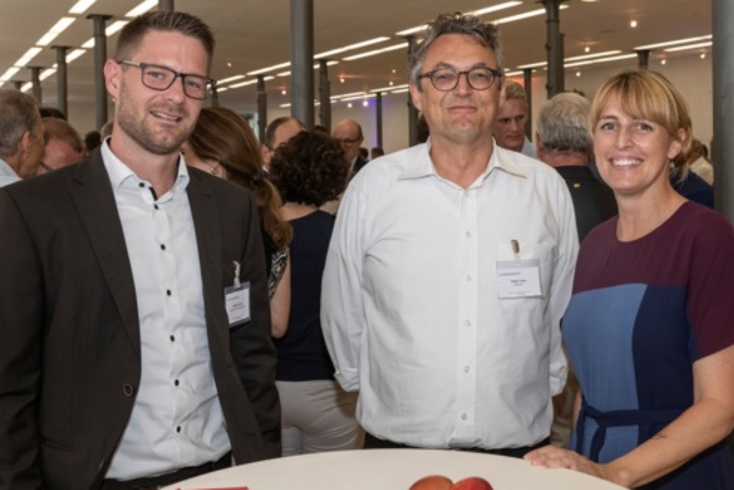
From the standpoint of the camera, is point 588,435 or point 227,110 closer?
point 588,435

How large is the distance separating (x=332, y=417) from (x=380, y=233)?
4.12 ft

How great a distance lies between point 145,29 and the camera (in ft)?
7.39

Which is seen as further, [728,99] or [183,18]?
[728,99]

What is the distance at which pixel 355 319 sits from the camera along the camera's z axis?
2.77m

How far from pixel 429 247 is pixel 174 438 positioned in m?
0.82

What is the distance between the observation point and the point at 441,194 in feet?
8.23

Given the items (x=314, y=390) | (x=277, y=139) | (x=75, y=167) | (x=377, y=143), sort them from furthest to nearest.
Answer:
(x=377, y=143) → (x=277, y=139) → (x=314, y=390) → (x=75, y=167)

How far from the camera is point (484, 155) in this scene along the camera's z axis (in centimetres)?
253

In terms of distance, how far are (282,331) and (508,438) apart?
1.26m

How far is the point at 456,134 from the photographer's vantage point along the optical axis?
96.0 inches

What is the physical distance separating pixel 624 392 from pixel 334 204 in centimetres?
303

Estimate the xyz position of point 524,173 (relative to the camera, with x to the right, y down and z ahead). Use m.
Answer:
(0.43, -0.20, 2.56)

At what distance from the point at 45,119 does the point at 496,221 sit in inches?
138

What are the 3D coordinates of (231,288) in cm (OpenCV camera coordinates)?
(-34, 11, 236)

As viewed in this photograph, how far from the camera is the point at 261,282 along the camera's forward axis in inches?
99.1

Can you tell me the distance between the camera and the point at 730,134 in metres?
3.63

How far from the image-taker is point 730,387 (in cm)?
203

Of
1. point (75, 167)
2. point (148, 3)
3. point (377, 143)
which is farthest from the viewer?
point (377, 143)

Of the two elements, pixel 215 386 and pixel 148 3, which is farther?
pixel 148 3

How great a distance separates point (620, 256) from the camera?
7.41 ft

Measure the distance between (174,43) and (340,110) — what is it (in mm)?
37888

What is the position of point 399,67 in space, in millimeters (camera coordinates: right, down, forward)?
(902, -4871, 25626)
